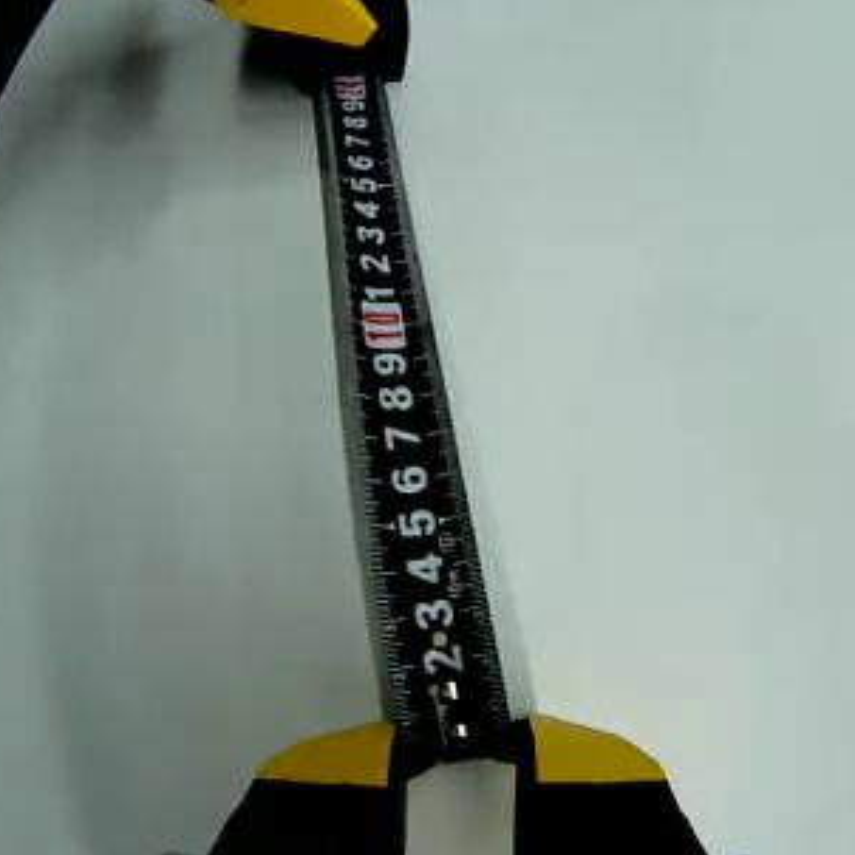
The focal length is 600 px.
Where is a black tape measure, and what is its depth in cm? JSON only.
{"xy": [428, 593], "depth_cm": 11.4}
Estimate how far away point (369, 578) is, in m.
0.13
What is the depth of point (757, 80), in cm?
18.0
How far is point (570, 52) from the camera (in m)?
0.18
